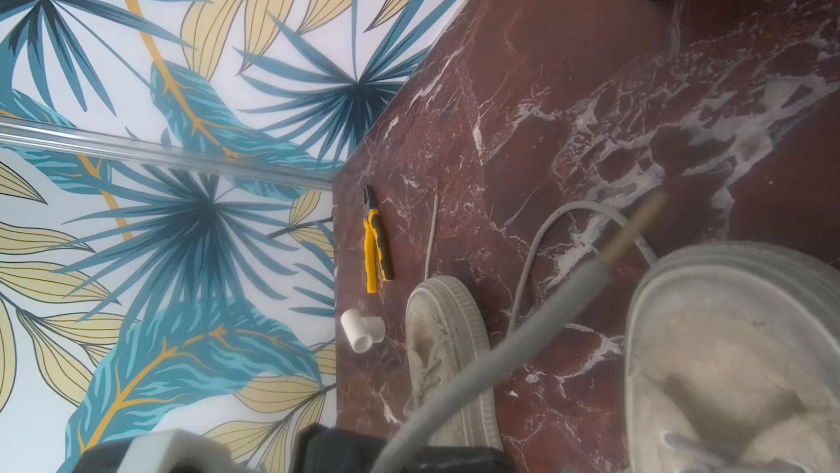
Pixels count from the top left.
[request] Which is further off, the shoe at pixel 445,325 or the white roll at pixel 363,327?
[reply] The white roll, by depth.
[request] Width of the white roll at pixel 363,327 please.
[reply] 6.2 centimeters wide.
